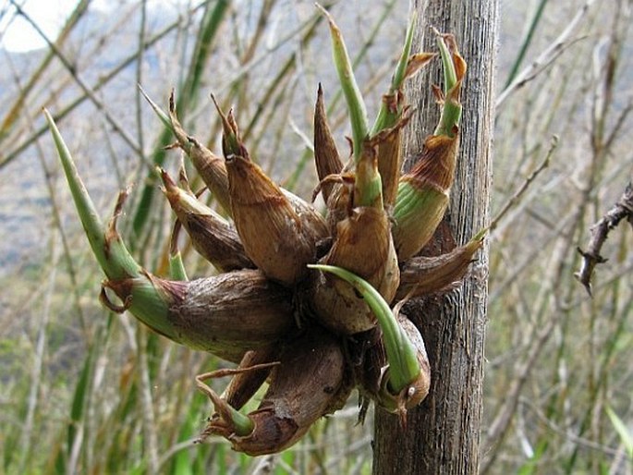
the plantlet rosette breadth: 100 mm
sensor-to-plantlet rosette distance: 276 mm
